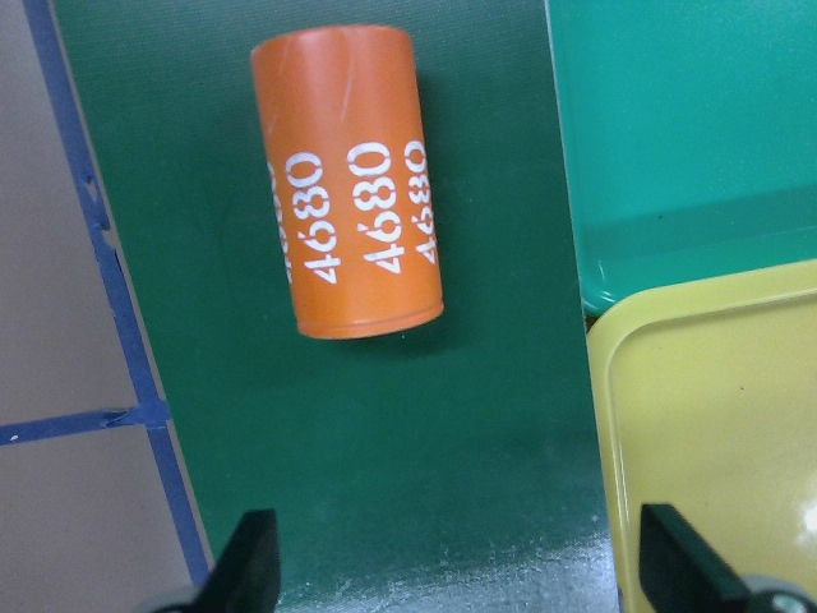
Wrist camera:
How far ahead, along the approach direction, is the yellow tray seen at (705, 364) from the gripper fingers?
about 13 centimetres
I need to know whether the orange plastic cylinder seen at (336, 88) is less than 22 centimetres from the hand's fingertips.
yes
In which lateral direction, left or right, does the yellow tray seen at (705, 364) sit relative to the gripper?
right
